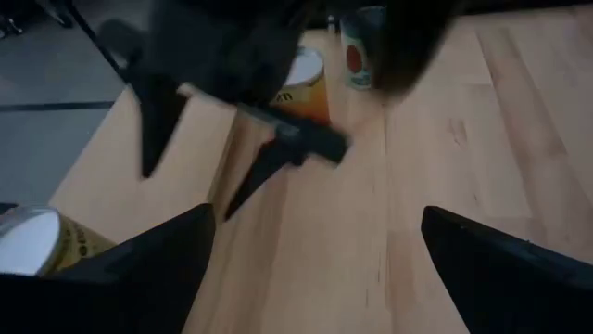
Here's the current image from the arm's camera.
How far laterally do the gripper fingers have to travel to be aligned with the can near (x=46, y=242)? Answer: Left 16.4 cm
Would a 10 cm advance of the TCP along its approach vector fall short of the can near (x=46, y=242)? (yes/no) Answer: No
In its own camera frame, must the tool tip rise or drop to point straight at the can near (x=46, y=242)? Answer: Down
